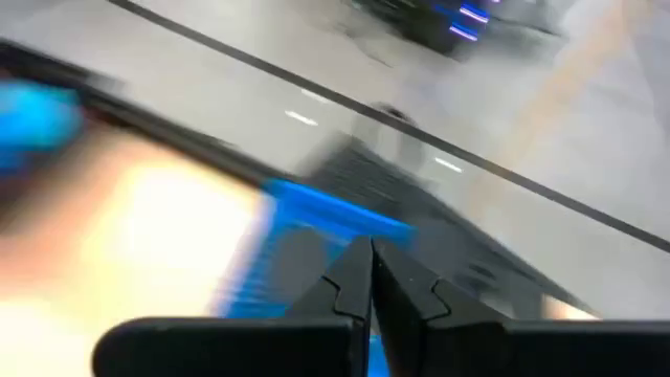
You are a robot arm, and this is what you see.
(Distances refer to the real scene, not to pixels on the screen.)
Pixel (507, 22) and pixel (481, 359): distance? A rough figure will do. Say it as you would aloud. Two hundred twenty-three centimetres.
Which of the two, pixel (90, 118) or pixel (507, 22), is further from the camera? Pixel (507, 22).
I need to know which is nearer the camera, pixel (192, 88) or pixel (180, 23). Pixel (192, 88).
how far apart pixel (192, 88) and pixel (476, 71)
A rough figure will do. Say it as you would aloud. One hundred forty-one centimetres.
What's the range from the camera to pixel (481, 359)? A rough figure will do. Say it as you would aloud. Four centimetres.
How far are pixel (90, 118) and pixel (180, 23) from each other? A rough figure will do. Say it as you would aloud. One hundred fifty-one centimetres.
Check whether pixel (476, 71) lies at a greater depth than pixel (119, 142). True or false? True.
